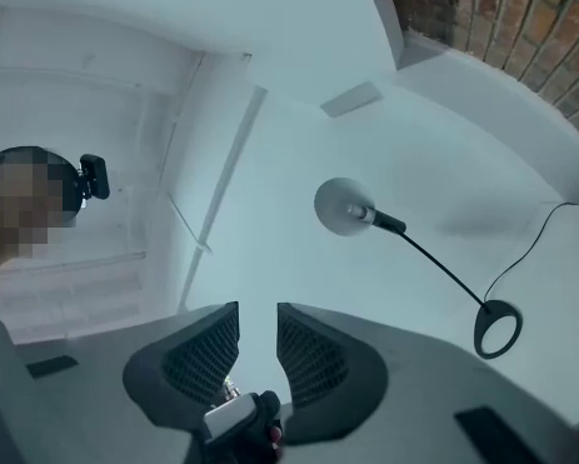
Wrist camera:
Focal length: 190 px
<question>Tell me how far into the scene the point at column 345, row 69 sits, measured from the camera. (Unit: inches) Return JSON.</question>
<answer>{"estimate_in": 19.8}</answer>
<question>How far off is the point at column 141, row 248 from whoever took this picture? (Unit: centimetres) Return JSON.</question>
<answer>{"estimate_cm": 232.7}</answer>
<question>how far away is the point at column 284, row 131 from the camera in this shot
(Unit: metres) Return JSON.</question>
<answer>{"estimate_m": 0.850}</answer>
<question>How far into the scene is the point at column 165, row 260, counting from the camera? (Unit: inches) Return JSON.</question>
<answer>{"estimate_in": 73.7}</answer>
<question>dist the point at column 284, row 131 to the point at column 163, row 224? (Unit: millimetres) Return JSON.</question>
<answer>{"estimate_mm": 1696}</answer>
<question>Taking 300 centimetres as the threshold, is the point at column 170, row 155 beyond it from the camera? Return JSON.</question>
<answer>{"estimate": false}</answer>
